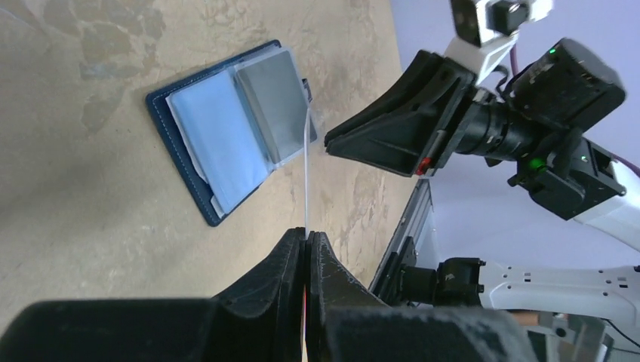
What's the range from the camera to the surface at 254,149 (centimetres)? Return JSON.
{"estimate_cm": 27.2}
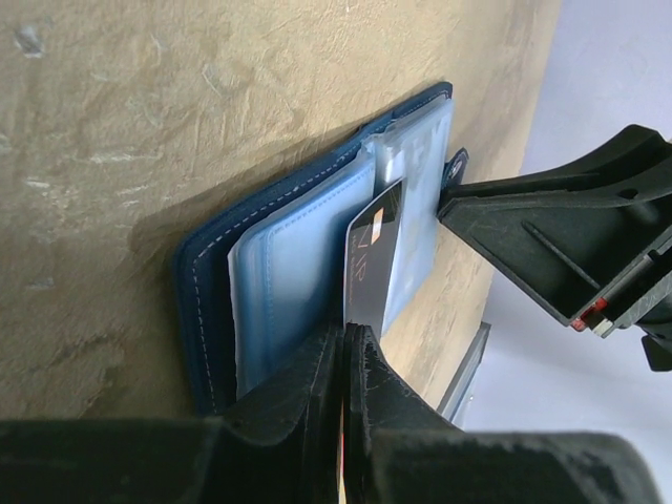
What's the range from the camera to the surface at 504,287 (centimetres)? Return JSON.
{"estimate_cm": 61.7}
